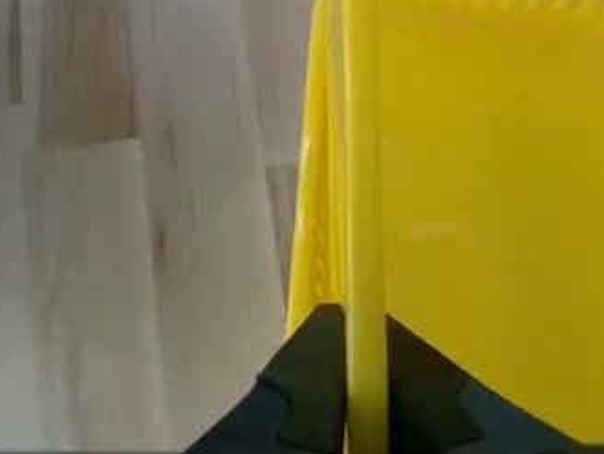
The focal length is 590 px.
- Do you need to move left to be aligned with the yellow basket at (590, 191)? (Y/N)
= N
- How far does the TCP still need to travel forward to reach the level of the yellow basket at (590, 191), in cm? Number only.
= 9.9
